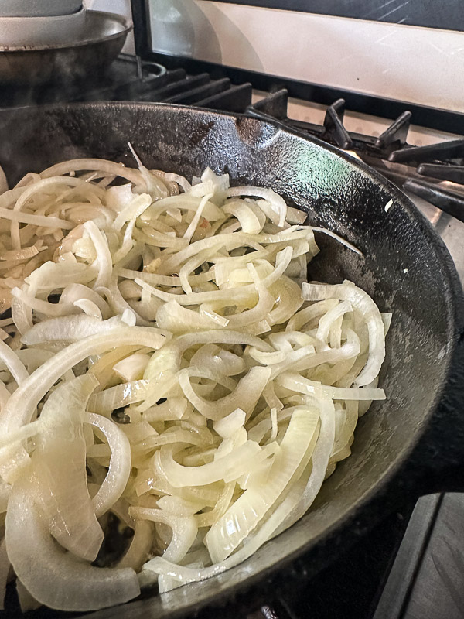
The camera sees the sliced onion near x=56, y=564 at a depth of 8.9 inches.
